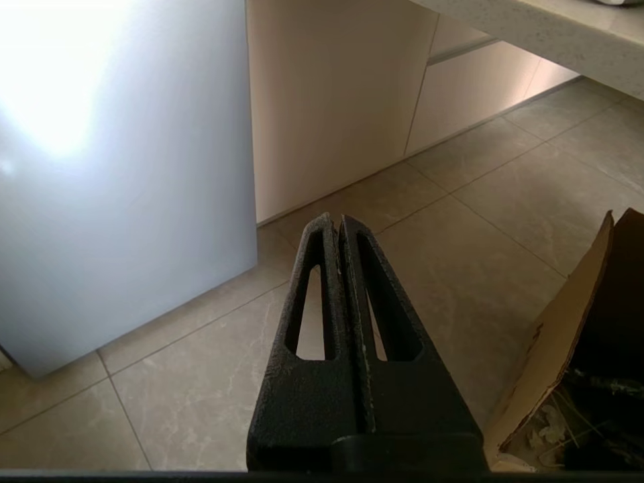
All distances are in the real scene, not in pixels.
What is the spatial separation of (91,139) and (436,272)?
930 mm

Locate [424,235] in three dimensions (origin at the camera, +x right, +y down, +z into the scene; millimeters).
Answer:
(310, -18, 1337)

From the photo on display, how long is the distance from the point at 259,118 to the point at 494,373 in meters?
0.81

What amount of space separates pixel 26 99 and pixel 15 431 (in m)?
0.71

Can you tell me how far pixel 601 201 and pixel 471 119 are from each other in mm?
515

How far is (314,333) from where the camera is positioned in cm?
107.7

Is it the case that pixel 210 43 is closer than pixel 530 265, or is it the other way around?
pixel 210 43

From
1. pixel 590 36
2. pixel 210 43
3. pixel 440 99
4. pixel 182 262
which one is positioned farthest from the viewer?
pixel 440 99

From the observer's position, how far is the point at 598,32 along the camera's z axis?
0.39m

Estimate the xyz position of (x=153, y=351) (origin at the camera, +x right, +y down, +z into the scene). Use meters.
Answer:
(-0.408, 0.267, 1.022)

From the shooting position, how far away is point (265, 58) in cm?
88.7

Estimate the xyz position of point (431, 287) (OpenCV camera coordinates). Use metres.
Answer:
(0.299, 0.126, 1.207)

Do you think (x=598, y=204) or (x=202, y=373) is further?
(x=598, y=204)

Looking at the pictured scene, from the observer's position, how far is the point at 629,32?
37.7cm

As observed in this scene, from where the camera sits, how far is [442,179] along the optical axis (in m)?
1.52

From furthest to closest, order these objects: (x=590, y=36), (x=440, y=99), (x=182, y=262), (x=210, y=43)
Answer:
1. (x=440, y=99)
2. (x=182, y=262)
3. (x=210, y=43)
4. (x=590, y=36)

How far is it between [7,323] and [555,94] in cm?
217.8

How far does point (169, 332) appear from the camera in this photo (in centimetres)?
106.0

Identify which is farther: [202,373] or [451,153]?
[451,153]

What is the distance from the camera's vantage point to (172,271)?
3.240ft

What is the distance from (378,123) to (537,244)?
60.8 cm

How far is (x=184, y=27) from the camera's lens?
2.192 feet

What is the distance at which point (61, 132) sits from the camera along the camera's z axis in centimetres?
64.5
